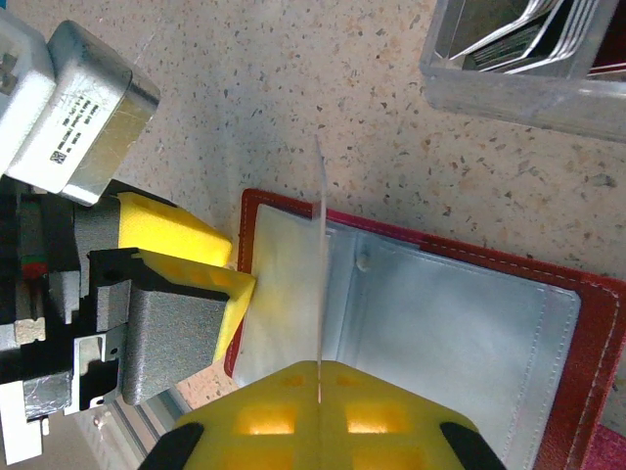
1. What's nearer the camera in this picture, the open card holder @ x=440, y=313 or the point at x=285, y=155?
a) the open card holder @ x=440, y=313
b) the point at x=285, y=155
a
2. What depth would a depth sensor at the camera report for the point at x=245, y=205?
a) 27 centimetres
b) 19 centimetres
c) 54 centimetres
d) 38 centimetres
b
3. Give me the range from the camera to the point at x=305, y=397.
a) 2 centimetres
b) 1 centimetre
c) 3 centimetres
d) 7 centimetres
d
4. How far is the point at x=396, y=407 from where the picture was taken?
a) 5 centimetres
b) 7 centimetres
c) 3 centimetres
b
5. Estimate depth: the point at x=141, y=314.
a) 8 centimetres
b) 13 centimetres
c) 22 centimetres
b
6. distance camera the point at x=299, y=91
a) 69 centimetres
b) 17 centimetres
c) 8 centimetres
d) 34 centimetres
b
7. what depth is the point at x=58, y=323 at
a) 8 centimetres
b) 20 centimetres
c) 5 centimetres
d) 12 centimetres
d
